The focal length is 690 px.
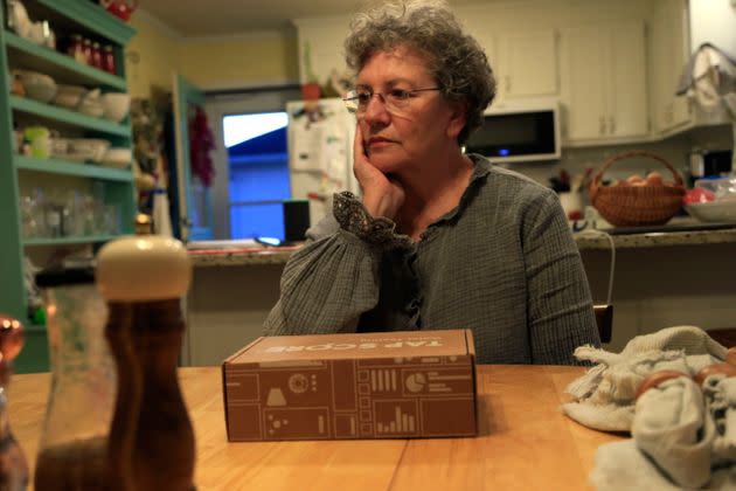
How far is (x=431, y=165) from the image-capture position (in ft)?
4.68

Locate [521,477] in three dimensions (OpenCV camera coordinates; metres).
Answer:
(0.12, 0.19, 0.56)

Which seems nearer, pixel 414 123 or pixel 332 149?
pixel 414 123

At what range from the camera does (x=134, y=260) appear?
1.07ft

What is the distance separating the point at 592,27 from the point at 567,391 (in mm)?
4500

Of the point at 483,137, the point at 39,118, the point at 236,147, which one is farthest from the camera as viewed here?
the point at 236,147

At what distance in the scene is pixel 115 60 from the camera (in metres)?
3.58

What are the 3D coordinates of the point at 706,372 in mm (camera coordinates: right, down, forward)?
(300, 112, 607)

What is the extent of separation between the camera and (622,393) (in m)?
0.66

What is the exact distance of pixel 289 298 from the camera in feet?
4.00

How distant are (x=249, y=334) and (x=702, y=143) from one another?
377 cm

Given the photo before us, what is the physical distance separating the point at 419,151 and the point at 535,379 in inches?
24.6

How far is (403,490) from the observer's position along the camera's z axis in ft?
1.77

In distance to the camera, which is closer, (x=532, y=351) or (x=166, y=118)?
(x=532, y=351)

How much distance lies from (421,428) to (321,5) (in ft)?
14.6

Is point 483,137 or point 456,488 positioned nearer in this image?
point 456,488

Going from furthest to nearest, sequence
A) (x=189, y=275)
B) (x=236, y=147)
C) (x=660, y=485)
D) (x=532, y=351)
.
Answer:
(x=236, y=147) > (x=532, y=351) > (x=660, y=485) > (x=189, y=275)

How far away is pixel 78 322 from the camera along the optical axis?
1.28 feet

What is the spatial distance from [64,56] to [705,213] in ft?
8.60

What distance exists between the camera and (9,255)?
8.69ft

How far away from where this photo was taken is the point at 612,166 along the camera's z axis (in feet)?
16.6

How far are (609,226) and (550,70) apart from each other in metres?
2.57

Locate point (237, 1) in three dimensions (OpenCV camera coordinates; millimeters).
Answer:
(-873, -1632, 4594)
